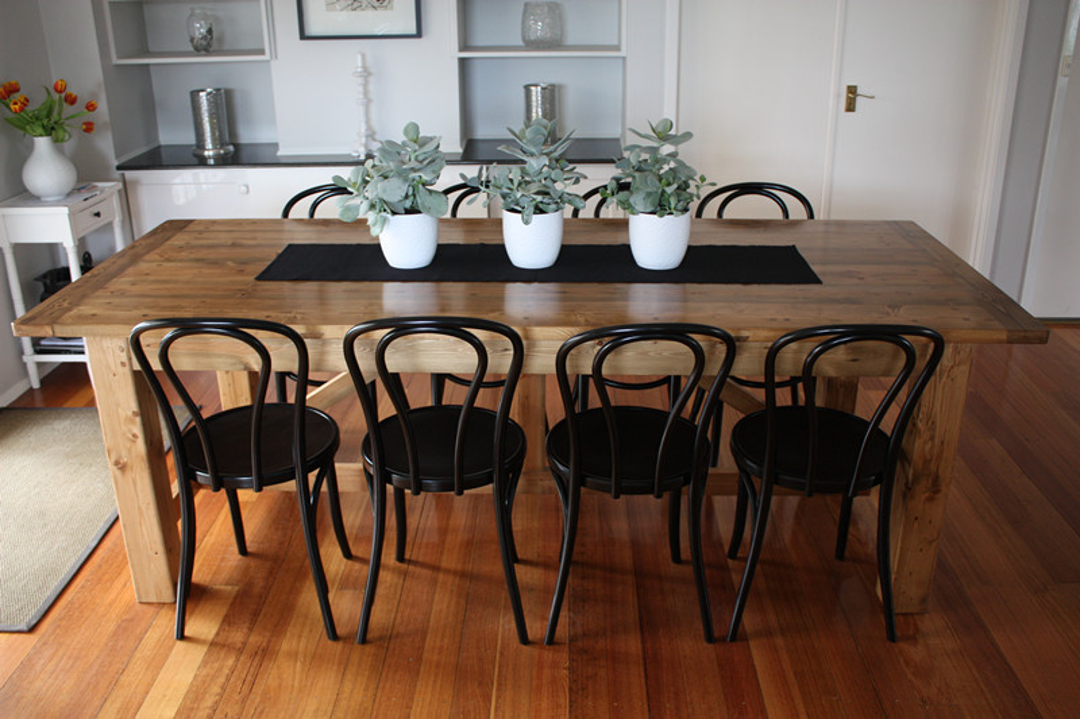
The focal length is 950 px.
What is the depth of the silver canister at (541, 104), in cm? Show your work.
Edges: (554, 83), (554, 133)
Physical span ~ 23.6 cm
Apparent span = 133 - 83 = 50 px
Depth = focal length * physical span / apparent span = 950 * 23.6 / 50 = 448.4 cm
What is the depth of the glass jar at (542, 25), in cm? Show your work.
Edges: (542, 1), (542, 48)
Physical span ~ 21.9 cm
Apparent span = 48 - 1 = 47 px
Depth = focal length * physical span / apparent span = 950 * 21.9 / 47 = 442.7 cm
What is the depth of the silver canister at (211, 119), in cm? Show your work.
Edges: (209, 88), (215, 159)
Physical span ~ 34.0 cm
Apparent span = sqrt((215 - 209)**2 + (159 - 88)**2) = 71 px
Depth = focal length * physical span / apparent span = 950 * 34.0 / 71 = 454.9 cm
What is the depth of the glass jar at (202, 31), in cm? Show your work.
Edges: (199, 9), (201, 53)
Physical span ~ 20.8 cm
Apparent span = sqrt((201 - 199)**2 + (53 - 9)**2) = 44 px
Depth = focal length * physical span / apparent span = 950 * 20.8 / 44 = 449.1 cm
